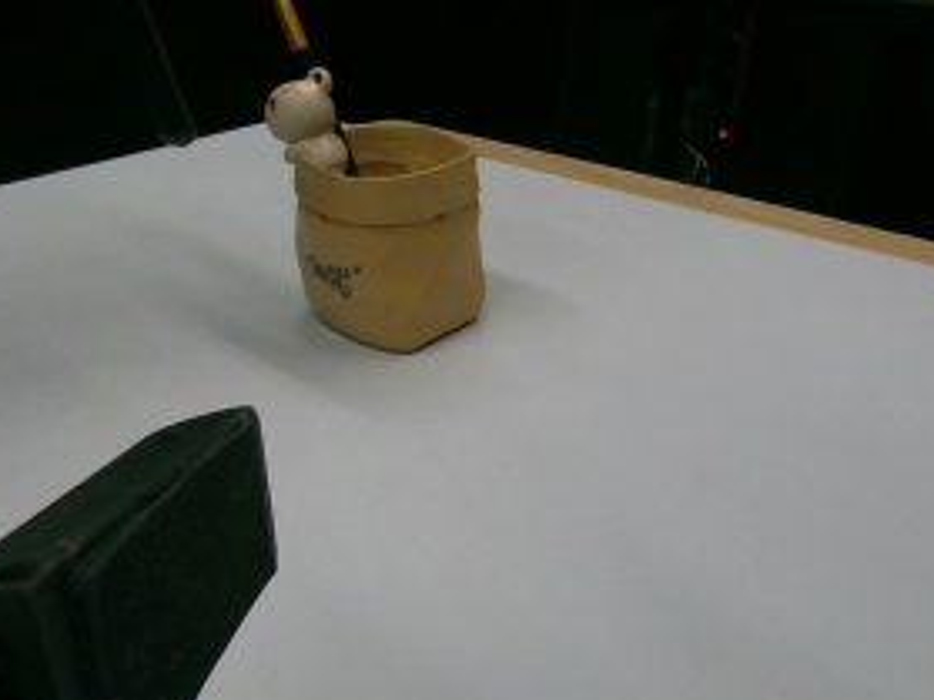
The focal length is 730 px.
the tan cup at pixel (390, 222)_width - 7.6 cm
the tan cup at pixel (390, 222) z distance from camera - 27.9 cm
